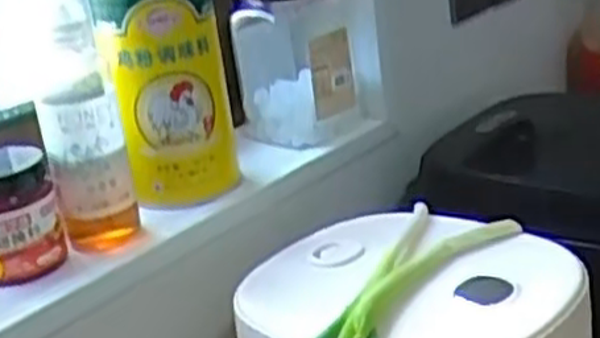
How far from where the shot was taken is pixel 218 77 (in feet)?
2.456

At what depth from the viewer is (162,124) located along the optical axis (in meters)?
0.741

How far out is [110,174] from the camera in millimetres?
692

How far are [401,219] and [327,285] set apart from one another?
0.335 ft

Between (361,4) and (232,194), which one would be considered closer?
(232,194)

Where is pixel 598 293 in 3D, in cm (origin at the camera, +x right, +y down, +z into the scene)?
(24.8, 10.4, 74.9)

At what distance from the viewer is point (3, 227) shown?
64.5 centimetres

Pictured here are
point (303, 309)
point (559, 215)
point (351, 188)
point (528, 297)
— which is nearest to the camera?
point (528, 297)

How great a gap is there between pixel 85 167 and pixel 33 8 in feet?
1.118

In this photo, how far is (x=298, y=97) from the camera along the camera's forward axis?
34.20 inches

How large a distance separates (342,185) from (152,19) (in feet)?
0.734

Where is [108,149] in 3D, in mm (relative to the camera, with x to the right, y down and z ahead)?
(-143, -14, 688)

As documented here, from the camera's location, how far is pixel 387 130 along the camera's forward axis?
88.6cm

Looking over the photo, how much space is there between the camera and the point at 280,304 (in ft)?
2.153

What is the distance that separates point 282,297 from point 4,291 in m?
0.195

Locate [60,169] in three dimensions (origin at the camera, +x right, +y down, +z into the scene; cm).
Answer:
(-17.9, 0.0, 68.6)

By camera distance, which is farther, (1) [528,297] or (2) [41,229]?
(2) [41,229]

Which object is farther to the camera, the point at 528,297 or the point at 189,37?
the point at 189,37

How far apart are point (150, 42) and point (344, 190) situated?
0.216 meters

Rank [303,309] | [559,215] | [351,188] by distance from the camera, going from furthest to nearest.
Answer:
1. [351,188]
2. [559,215]
3. [303,309]

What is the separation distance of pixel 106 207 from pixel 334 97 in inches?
10.69

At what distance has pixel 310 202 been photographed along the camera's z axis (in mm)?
794

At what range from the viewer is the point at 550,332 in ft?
1.818
